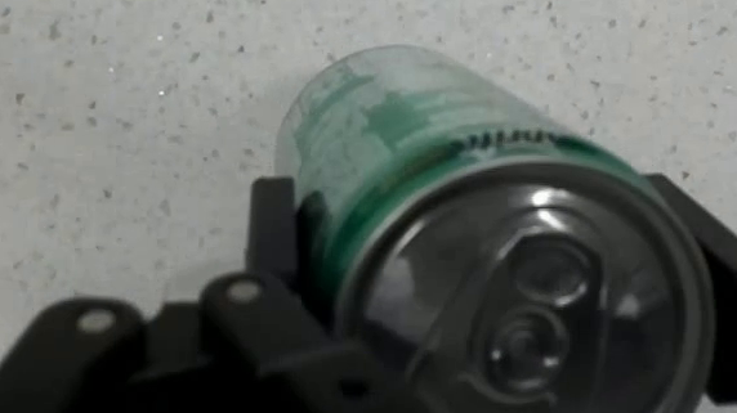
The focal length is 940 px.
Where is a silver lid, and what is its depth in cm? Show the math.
Position in the image: (530, 284)
Endpoints: (343, 303), (709, 288)
Size in pixels = √((709 − 343)² + (303 − 288)²) = 366 px
Physical size ≈ 5.4 cm
Distance = focal length × physical size ÷ size in pixels = 940 × 5.4 ÷ 366 = 13.9 cm
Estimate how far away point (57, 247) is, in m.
0.260
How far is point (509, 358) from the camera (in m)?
0.141
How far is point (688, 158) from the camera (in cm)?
27.3
